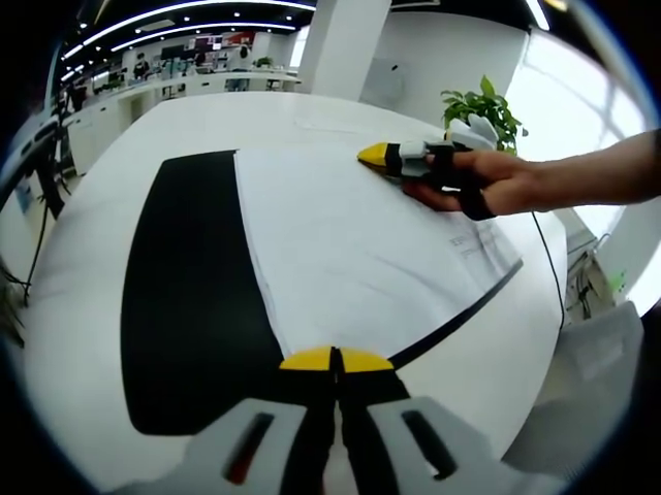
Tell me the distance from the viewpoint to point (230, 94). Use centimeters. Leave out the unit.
63.5
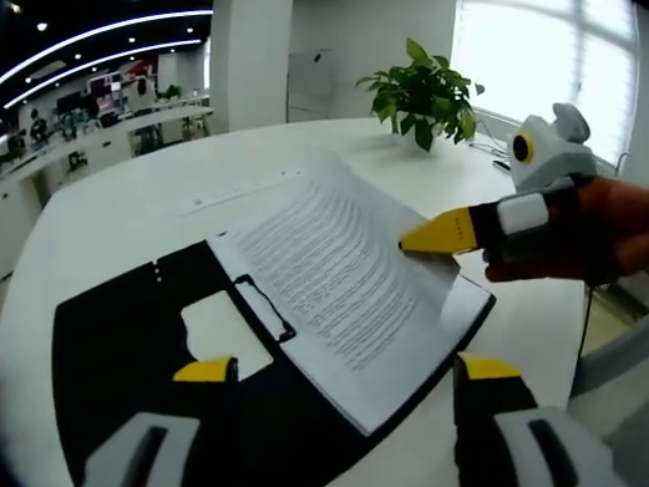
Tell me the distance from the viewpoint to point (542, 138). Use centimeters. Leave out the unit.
13.6
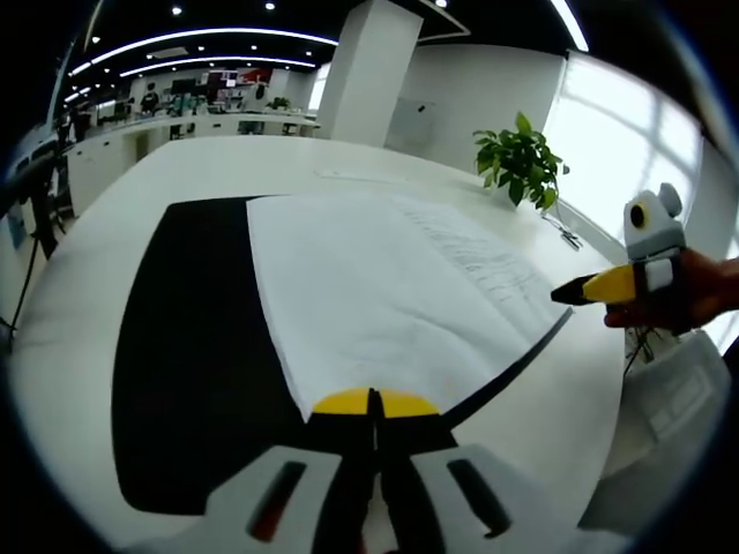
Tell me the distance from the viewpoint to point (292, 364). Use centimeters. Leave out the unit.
12.3
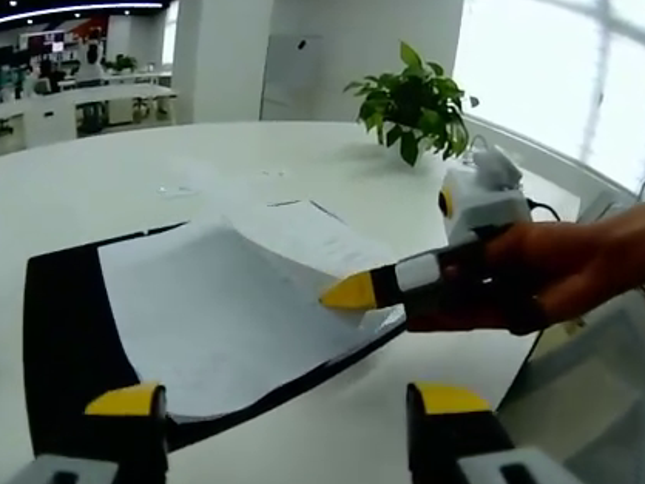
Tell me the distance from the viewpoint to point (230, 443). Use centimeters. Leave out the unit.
20.5
